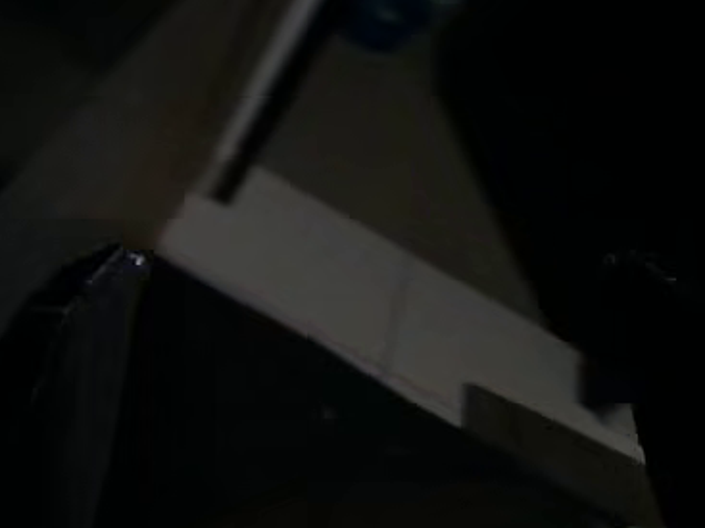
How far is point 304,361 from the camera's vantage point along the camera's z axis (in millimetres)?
942

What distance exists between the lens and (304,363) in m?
0.940

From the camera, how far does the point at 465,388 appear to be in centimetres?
115.7

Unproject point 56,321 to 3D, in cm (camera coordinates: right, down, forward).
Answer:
(-3.2, 0.6, 8.3)

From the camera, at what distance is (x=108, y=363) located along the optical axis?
10.1 cm

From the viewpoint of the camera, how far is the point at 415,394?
1107 mm

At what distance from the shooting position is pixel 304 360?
0.936m

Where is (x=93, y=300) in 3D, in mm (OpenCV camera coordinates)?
(-31, 4, 94)

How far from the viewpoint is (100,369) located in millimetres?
98

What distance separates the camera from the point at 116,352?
0.105 meters

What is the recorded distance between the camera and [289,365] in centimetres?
92.5

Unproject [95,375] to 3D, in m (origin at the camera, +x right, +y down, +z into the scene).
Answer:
(-0.031, 0.013, 0.095)
